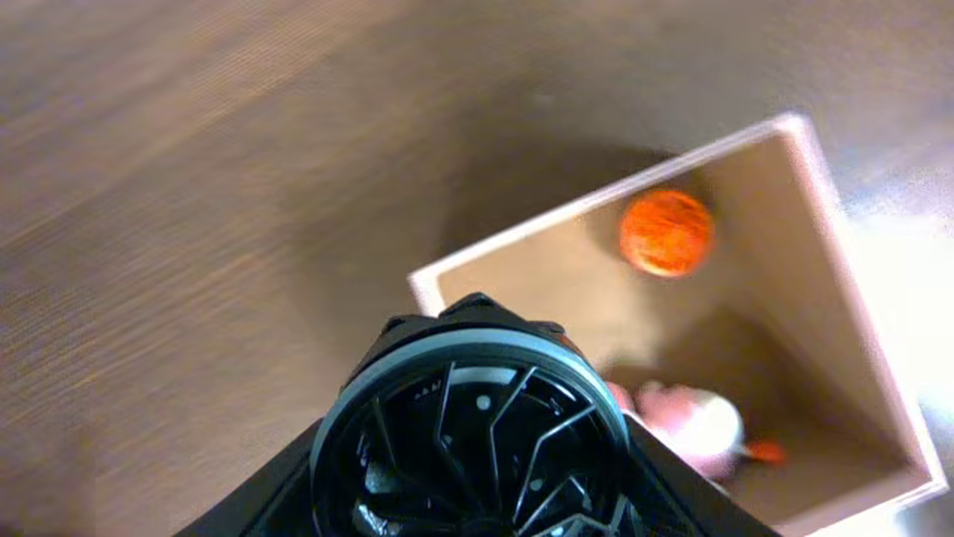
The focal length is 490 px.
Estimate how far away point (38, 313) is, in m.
0.315
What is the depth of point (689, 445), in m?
0.275
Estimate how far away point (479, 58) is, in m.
0.313
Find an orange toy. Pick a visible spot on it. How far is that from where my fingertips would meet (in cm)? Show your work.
Where the fingertips would meet: at (474, 441), depth ≈ 9.5 cm
Orange toy: at (667, 221), depth ≈ 29.6 cm
Forward = object depth - fingertip depth = 29.6 - 9.5 = 20.1 cm
Right of the fingertips ≈ 11.6 cm
Down from the fingertips ≈ -6.3 cm
Straight-line distance = √(forward² + right² + down²) = √(20.1² + 11.6² + (-6.3)²) = 24.0 cm
